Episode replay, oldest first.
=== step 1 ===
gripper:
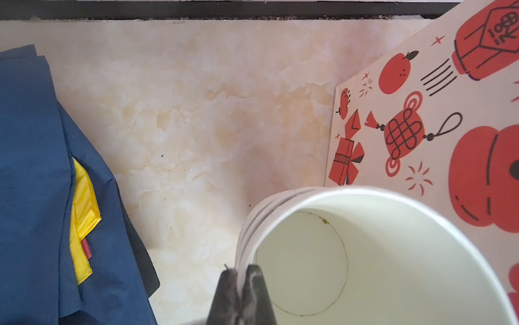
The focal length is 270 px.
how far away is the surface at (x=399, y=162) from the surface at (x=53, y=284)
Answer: About 27.7 cm
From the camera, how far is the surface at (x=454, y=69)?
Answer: About 19.5 cm
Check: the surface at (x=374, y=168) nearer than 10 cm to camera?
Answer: No
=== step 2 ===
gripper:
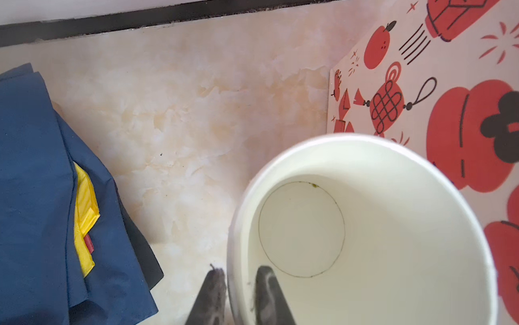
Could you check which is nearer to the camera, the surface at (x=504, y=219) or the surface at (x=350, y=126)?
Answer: The surface at (x=504, y=219)
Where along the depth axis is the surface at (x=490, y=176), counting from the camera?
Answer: About 14.5 cm
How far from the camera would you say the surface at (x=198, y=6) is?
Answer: About 34.9 cm
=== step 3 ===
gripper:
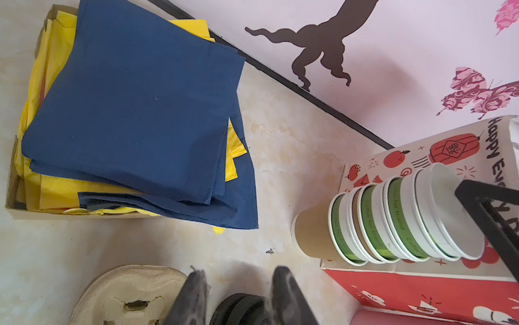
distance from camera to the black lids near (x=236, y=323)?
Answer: About 30.7 cm
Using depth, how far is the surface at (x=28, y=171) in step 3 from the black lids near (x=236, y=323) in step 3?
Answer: About 25.4 cm
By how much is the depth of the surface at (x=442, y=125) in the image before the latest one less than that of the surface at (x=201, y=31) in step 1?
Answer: 14.5 cm
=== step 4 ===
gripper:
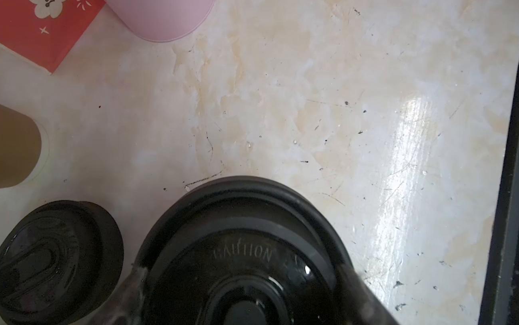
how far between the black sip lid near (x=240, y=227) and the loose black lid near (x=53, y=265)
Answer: About 18.5 cm
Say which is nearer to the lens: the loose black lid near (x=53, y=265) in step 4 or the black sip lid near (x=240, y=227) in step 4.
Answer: The black sip lid
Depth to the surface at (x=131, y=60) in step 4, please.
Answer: About 24.8 cm
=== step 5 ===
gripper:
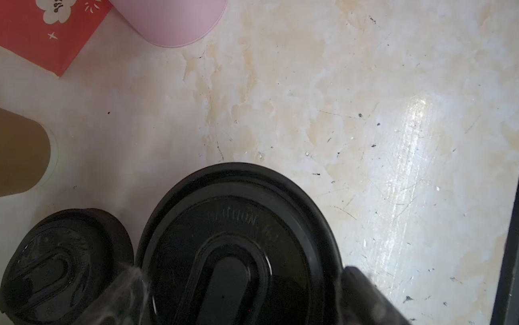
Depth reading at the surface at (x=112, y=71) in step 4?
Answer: About 24.8 cm
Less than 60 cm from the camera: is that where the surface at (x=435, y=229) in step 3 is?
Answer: Yes
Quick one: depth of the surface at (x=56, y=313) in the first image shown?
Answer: About 19.3 cm
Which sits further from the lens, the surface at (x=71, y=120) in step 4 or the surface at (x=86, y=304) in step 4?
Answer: The surface at (x=71, y=120) in step 4
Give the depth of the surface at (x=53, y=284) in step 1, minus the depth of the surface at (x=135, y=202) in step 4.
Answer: -4.2 cm
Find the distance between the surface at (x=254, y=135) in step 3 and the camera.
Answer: About 45.1 cm
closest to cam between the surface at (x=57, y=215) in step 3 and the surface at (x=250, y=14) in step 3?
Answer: The surface at (x=57, y=215) in step 3
